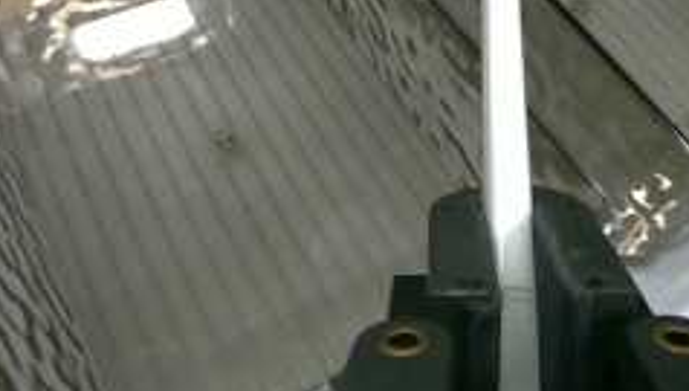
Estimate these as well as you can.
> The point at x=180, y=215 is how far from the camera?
approximately 25.7 centimetres
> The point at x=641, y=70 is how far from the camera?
approximately 28.5 centimetres
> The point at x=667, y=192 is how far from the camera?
approximately 19.0 centimetres
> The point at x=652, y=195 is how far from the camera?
approximately 19.9 centimetres
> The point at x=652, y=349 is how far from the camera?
approximately 6.4 centimetres
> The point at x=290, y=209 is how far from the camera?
approximately 25.5 centimetres
